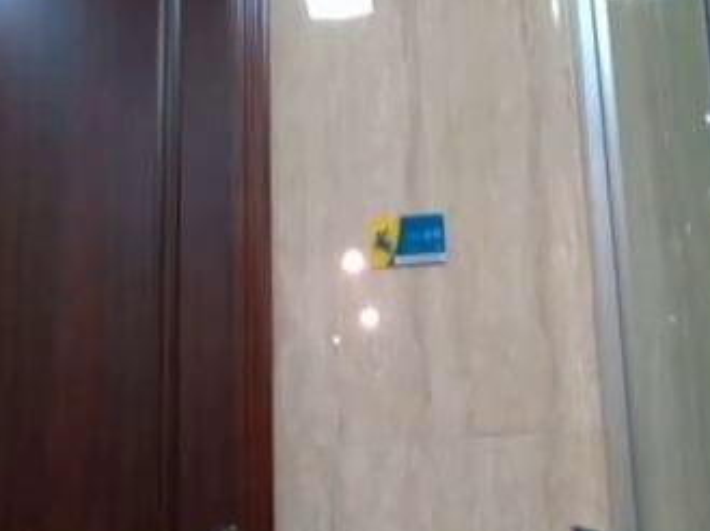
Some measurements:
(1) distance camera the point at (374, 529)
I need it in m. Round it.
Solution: About 1.00 m
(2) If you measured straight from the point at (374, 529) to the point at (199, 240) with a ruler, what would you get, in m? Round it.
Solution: About 0.46 m
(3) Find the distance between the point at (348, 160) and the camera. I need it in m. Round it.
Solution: About 1.12 m
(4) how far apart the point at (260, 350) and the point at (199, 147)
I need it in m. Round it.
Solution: About 0.32 m
